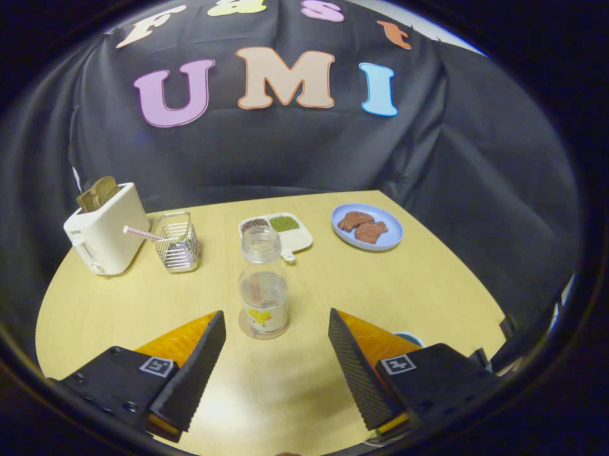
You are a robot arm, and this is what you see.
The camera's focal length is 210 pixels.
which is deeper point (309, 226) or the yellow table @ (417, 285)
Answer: Point (309, 226)
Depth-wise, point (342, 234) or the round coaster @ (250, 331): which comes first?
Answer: The round coaster @ (250, 331)
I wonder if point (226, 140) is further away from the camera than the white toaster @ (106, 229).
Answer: Yes
